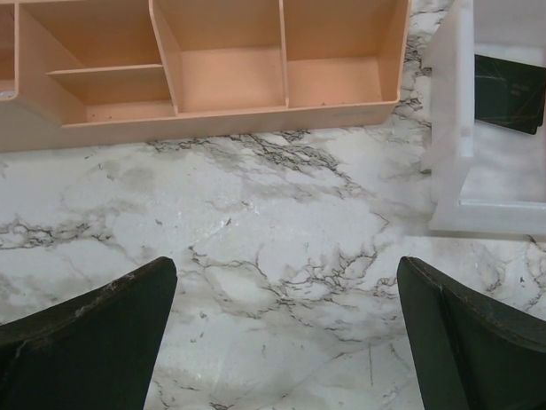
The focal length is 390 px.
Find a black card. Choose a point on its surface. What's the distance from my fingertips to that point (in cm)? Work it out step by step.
Where the fingertips would meet: pixel (288, 266), depth: about 14.9 cm
Black card: pixel (510, 82), depth: about 32.3 cm
Forward = object depth - fingertip depth = 32.3 - 14.9 = 17.4 cm
Right of the fingertips: about 18.1 cm
Down from the fingertips: about -13.4 cm
Straight-line distance = sqrt(forward^2 + right^2 + down^2) = sqrt(17.4^2 + 18.1^2 + (-13.4)^2) = 28.5 cm
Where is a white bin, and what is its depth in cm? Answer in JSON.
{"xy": [520, 184], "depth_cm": 31.7}
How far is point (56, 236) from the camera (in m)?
0.299
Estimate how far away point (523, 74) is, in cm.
32.4
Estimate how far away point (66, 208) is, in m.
0.302
